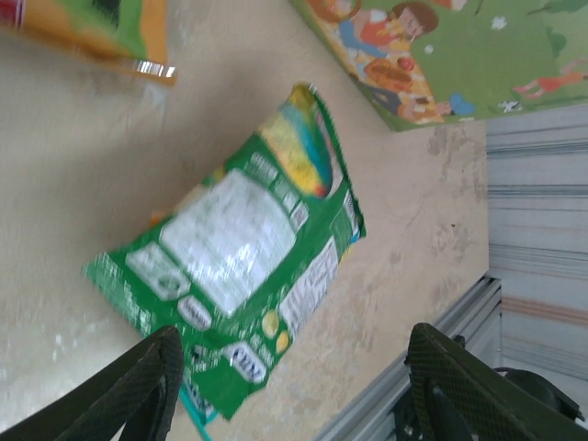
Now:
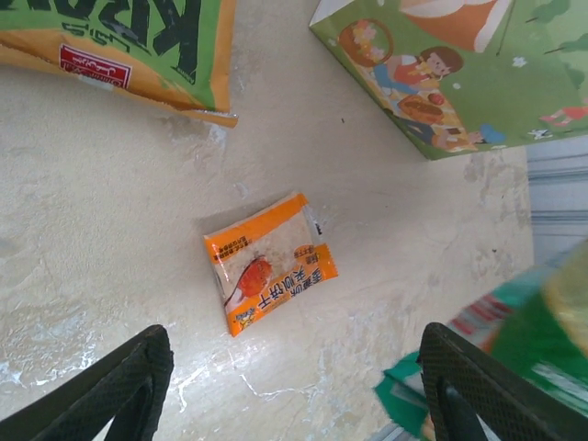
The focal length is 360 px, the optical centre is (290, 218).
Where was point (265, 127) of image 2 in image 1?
[214, 88]
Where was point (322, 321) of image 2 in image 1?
hidden
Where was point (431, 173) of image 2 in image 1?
[395, 145]
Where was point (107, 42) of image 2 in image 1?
out of view
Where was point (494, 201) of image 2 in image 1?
[455, 176]
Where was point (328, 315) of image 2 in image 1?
hidden
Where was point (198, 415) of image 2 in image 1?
hidden
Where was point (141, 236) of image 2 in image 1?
[58, 220]
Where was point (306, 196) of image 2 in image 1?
hidden
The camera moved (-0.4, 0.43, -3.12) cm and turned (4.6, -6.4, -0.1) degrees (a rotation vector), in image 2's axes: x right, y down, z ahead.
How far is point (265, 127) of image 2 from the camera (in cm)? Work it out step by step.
Match in image 1: (214, 88)
Lens distortion: small
Corrected for the turn = (214, 88) rotated by (-4.6, 6.4, 0.1) degrees = (257, 122)
Disparity in x = 257 − 265 = -8 px, too small to triangulate
Depth by eye ≈ 27.7 cm
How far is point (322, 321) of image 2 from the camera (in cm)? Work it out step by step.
Match in image 1: hidden, so can't triangulate
Depth by eye ≈ 31.3 cm
